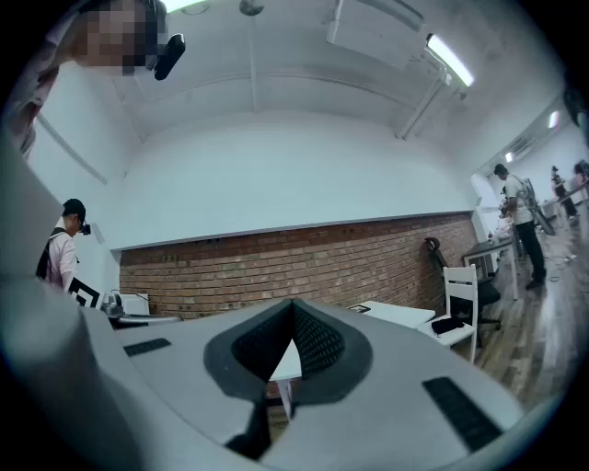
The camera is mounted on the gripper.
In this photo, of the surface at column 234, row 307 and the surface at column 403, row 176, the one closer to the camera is the surface at column 234, row 307.
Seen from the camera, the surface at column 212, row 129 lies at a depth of 125.2 centimeters.
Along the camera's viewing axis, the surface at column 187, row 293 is 87.3 centimeters out.
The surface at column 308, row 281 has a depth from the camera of 102.1 centimeters.
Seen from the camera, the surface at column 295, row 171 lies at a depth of 116.2 centimeters.
